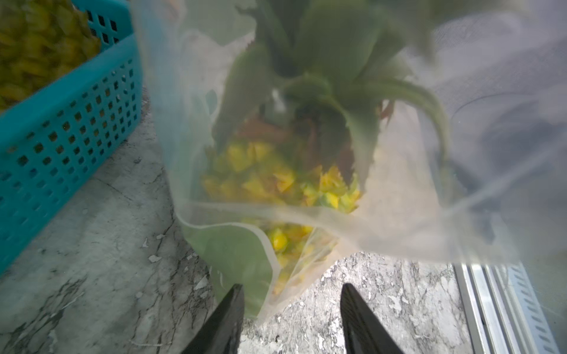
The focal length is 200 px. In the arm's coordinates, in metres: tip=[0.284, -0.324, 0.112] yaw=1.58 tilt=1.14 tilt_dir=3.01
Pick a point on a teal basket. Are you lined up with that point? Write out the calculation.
Teal basket: at (62, 132)
Spot straight below the gripper: (254, 314)
Gap right in the image ~ -0.150 m
Gap up in the image ~ 0.085 m
Image right, in the arm's axes = (cos(yaw), sin(yaw)) = (cos(1.58), sin(1.58)) = (-0.009, 1.000)
Image up, in the arm's axes = (-sin(yaw), cos(yaw)) = (-1.000, -0.009)
Move = gap right * image right + gap up * image up = -0.150 * (-0.009, 1.000) + 0.085 * (-1.000, -0.009) = (-0.084, -0.151) m
Goal = tip + move = (0.284, -0.324) + (-0.084, -0.151) = (0.200, -0.475) m
Length of the move = sqrt((-0.084)**2 + (-0.151)**2) = 0.173 m
Lined up (within 0.02 m)? 0.173 >= 0.02, so no
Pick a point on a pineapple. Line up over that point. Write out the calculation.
Pineapple: at (56, 36)
Spot straight below the gripper: (254, 314)
Gap right in the image ~ -0.166 m
Gap up in the image ~ 0.135 m
Image right, in the arm's axes = (cos(yaw), sin(yaw)) = (cos(1.58), sin(1.58)) = (-0.009, 1.000)
Image up, in the arm's axes = (-sin(yaw), cos(yaw)) = (-1.000, -0.009)
Move = gap right * image right + gap up * image up = -0.166 * (-0.009, 1.000) + 0.135 * (-1.000, -0.009) = (-0.134, -0.167) m
Goal = tip + move = (0.284, -0.324) + (-0.134, -0.167) = (0.150, -0.491) m
Length of the move = sqrt((-0.134)**2 + (-0.167)**2) = 0.214 m
Already lined up (within 0.02 m)? 0.214 >= 0.02, so no
